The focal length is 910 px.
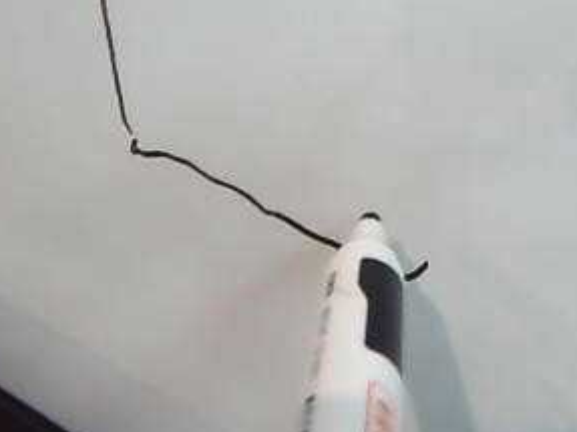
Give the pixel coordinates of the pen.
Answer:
(364,394)

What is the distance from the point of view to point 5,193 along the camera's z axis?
32.6 cm

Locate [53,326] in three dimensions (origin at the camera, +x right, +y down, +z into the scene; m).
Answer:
(-0.085, 0.040, 0.356)

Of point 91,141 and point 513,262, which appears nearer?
point 513,262

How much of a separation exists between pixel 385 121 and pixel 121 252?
0.129 metres

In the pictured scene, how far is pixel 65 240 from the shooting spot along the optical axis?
31.4 cm

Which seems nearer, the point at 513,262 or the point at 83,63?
the point at 513,262

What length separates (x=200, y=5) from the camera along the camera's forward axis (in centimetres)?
21.1

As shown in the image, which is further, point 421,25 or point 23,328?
point 23,328

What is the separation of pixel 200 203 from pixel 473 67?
105mm

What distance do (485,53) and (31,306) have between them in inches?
9.53

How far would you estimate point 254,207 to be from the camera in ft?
0.782

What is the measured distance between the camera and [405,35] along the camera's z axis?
176mm

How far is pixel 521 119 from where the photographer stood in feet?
0.553

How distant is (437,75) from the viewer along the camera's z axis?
177 millimetres

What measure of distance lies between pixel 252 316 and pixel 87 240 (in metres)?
0.069

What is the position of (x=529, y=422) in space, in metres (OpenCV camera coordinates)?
(0.056, 0.048, 0.212)

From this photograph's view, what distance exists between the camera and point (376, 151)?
0.199 meters
